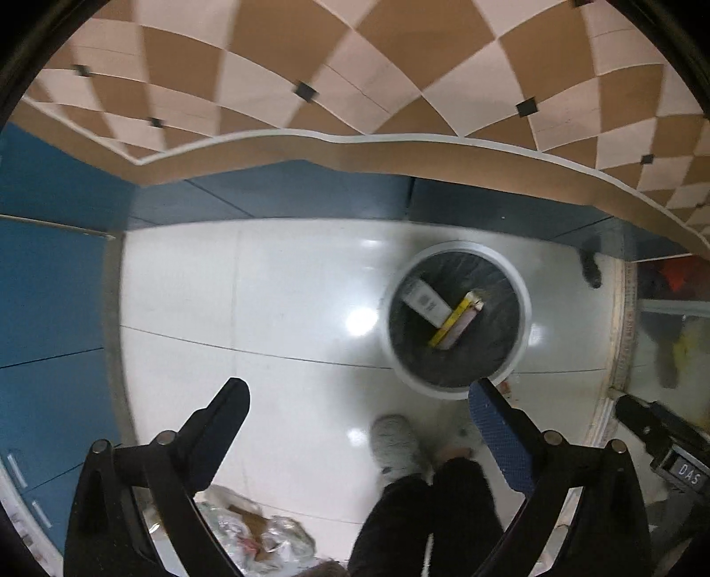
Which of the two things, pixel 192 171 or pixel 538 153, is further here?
pixel 192 171

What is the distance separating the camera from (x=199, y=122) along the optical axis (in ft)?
0.468

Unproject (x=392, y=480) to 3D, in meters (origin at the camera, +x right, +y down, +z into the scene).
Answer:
(0.086, 0.429, 0.542)

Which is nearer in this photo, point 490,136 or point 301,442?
point 490,136

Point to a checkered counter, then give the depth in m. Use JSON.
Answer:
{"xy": [355, 67], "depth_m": 0.103}

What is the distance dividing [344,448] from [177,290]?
0.682 metres

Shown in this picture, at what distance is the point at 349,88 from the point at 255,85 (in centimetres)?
5.6

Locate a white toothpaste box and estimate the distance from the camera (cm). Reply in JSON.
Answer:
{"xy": [425, 301], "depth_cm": 46.6}

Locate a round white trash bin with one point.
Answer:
(528, 311)

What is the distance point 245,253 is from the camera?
2.235 ft

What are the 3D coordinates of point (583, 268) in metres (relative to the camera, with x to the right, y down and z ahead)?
(0.645, -0.091, 0.566)

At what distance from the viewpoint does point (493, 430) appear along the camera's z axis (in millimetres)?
86

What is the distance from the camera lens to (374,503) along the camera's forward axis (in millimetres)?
653

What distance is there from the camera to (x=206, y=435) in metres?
0.071

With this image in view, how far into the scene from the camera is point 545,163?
0.495ft

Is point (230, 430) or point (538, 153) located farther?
point (538, 153)

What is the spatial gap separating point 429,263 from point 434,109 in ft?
1.079

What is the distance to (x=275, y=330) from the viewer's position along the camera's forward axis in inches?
26.51

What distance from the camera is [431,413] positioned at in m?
0.637

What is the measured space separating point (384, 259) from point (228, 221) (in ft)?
1.467

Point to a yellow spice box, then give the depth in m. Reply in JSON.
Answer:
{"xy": [457, 322], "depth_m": 0.497}
